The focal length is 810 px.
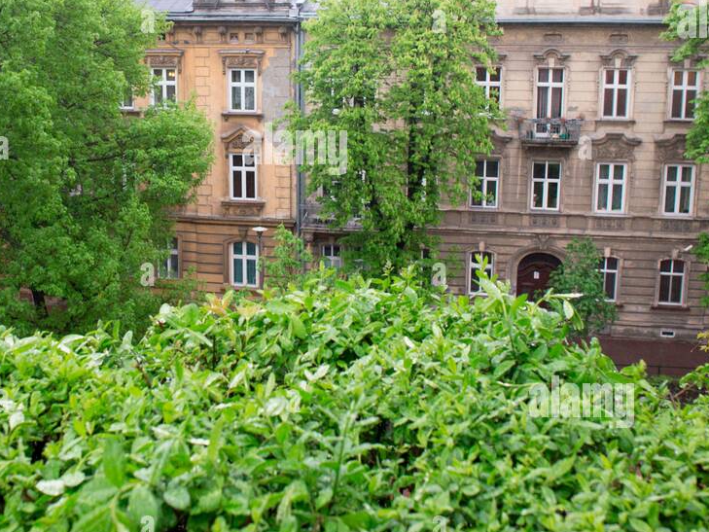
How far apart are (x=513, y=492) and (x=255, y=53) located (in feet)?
68.6

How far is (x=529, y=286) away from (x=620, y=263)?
264cm

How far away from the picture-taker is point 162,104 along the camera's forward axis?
729 inches

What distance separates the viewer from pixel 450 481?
3.31 m

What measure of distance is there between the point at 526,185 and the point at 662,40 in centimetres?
519

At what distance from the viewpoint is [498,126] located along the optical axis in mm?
21600

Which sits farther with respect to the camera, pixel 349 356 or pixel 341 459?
pixel 349 356

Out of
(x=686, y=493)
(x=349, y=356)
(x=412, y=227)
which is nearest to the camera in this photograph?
(x=686, y=493)

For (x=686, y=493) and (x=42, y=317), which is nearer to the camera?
(x=686, y=493)

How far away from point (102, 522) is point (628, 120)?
22031mm

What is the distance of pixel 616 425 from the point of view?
3684mm

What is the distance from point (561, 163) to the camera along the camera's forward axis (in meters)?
23.1

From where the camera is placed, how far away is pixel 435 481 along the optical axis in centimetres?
332

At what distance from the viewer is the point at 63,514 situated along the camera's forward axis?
2.82 metres

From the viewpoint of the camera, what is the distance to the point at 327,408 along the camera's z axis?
3667 millimetres

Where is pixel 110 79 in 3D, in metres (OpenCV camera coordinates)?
(-4.82, -3.68, 15.38)

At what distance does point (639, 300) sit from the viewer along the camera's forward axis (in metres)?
23.6

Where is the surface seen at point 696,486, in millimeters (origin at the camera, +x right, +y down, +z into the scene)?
(1392, 893, 3508)

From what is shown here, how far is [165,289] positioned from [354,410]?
1499cm

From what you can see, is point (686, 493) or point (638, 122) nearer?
point (686, 493)

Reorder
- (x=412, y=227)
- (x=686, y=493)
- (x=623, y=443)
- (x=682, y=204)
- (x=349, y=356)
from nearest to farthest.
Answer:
1. (x=686, y=493)
2. (x=623, y=443)
3. (x=349, y=356)
4. (x=412, y=227)
5. (x=682, y=204)

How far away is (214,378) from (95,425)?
0.58 metres

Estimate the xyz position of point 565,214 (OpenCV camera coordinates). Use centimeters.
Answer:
(596, -150, 2338)
